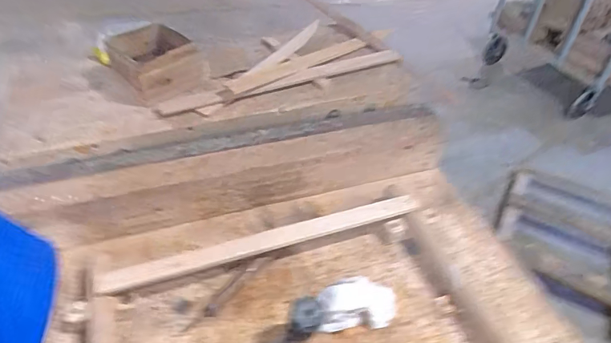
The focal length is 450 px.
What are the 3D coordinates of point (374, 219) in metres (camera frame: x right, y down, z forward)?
(0.113, 0.080, 0.737)

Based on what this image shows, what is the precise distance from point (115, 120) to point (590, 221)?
1.776 metres

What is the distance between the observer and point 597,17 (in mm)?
1969

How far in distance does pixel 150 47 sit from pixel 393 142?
53.2cm

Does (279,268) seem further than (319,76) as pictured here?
No

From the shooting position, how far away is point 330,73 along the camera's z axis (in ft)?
2.980

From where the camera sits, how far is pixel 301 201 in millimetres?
845

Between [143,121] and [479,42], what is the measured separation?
227.8cm

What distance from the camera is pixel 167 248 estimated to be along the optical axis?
76.0 cm

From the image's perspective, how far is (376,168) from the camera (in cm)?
84.5

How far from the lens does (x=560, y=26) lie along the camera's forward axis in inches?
83.61

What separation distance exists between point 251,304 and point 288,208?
214 mm

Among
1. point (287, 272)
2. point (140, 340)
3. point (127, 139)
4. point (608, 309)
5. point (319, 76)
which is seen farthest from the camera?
point (608, 309)

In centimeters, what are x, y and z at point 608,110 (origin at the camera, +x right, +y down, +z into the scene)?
(144.0, -29.1, 212.4)

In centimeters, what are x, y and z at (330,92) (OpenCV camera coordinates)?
(5.0, -15.6, 88.5)

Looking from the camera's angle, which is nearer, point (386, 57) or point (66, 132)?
point (66, 132)

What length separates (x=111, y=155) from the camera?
772 millimetres

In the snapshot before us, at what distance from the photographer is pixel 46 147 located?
30.11 inches

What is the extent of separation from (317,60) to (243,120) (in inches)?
8.42

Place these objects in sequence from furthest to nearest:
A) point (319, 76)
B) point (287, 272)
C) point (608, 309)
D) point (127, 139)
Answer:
1. point (608, 309)
2. point (319, 76)
3. point (127, 139)
4. point (287, 272)

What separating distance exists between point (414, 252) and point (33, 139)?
0.682 metres

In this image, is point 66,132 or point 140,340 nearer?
point 140,340

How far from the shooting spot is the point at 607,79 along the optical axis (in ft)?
6.817
